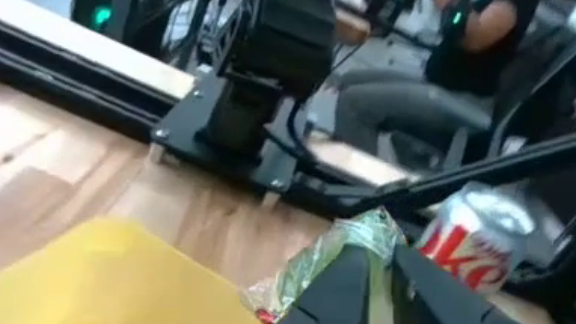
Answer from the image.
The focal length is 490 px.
Checking the green-wrapped candy at 359,237 against the spot at pixel 462,70, the farther from the camera turns out to be the spot at pixel 462,70.
The extra depth of the spot at pixel 45,20 over the spot at pixel 39,77 is 0.13 meters.
In camera coordinates, the spot at pixel 444,299 has a depth of 0.07 meters.
Relative to the camera, the spot at pixel 513,168 sits at a depth of 0.42 meters.
The spot at pixel 217,220 has a depth from the camera of 0.40 meters.
The distance from the camera to the spot at pixel 70,158 is 0.40 meters.
